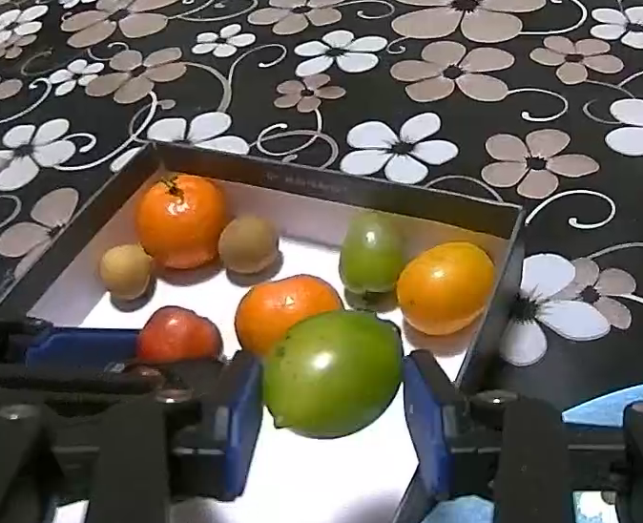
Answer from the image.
### how much further back is the surface at (176, 266) compared to the surface at (330, 295)
Measure in centimetres.
5.7

### Say whether the green fruit at (333, 373) is located less than 6.2 centimetres from the camera that shot this.
no

### the camera and the surface at (14, 491) more than 3 centimetres apart?
yes

### Guess how far the surface at (27, 202) is from the lens. Measure in centimetres.
37.7

### Report the point-to-point distance between the green fruit at (333, 373) and the surface at (176, 266). Measure in centimetres.
18.0

### I want to know how far the surface at (249, 191) is from the surface at (27, 202). Measure in centimetres.
15.1

